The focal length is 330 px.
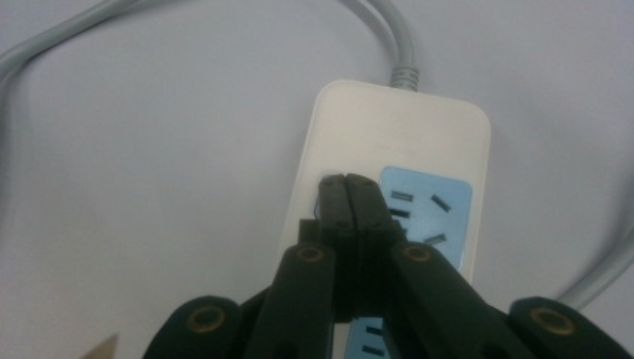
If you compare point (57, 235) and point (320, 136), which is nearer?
point (320, 136)

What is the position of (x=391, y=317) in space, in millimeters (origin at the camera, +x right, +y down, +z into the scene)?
(17, 31, 72)

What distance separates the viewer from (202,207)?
0.511 feet

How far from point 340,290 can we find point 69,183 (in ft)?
0.509

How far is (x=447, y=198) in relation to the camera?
12.2 centimetres

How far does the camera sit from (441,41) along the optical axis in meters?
0.169

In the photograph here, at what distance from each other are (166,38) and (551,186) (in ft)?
0.687

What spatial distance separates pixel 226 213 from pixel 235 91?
63mm

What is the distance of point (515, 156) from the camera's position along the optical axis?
6.06 inches

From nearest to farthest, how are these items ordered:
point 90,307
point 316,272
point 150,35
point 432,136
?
point 316,272 → point 432,136 → point 90,307 → point 150,35

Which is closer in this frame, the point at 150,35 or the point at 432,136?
the point at 432,136

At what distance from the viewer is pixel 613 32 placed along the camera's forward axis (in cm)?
16.5

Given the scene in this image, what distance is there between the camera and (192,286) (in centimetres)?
14.8

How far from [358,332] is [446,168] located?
6.8 centimetres

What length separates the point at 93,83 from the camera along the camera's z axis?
173 millimetres

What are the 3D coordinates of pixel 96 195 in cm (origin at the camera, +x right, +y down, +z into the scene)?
(-10.9, 0.8, 15.9)

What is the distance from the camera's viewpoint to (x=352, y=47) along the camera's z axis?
0.171 m

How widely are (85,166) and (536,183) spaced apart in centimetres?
21.9

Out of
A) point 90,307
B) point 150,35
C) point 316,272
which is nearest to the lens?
point 316,272

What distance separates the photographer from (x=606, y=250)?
0.143 metres

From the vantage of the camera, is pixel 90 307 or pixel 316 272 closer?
pixel 316 272

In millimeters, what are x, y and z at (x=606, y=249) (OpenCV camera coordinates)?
(128, 31, 143)

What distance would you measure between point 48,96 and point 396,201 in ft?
0.617
